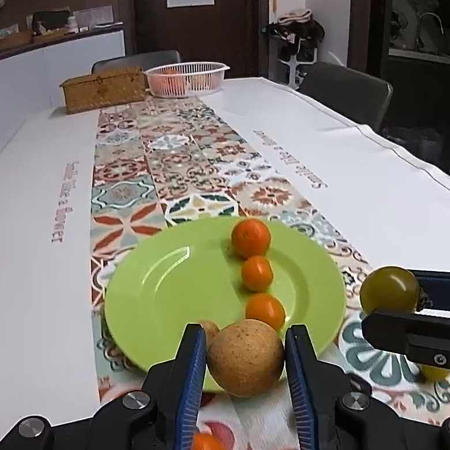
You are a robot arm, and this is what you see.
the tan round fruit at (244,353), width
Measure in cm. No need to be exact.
roughly 3 centimeters
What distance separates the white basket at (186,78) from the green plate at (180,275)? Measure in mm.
Somewhere around 831 millimeters.
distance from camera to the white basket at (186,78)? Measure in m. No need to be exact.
Looks like 0.98 meters.
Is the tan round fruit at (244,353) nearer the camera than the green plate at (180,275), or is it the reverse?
The tan round fruit is closer to the camera.
